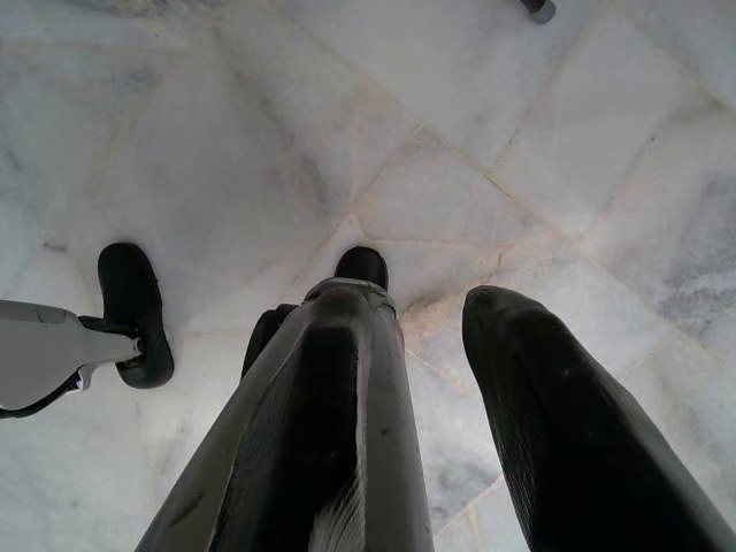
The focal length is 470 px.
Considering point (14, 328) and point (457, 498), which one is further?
point (457, 498)

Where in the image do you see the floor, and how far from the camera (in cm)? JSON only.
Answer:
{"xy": [206, 151], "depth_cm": 62.2}

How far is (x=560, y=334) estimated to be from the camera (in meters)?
0.076

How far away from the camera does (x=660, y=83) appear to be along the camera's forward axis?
23.38 inches

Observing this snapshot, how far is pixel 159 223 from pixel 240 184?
0.125m

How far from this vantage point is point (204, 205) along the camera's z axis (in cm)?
62.7

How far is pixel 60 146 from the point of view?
63.1 centimetres

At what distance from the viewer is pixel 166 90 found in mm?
620

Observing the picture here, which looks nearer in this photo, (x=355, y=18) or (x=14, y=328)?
(x=14, y=328)

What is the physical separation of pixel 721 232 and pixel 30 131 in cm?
93.1

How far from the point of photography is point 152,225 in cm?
63.2

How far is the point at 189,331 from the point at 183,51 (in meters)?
0.377

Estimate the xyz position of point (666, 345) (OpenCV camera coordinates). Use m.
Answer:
(0.393, 0.098, 0.612)

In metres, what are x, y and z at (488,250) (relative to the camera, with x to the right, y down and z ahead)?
(0.157, -0.028, 0.612)

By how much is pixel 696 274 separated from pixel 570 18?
36.9 cm

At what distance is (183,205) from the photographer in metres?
0.628

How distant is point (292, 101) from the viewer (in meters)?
0.614
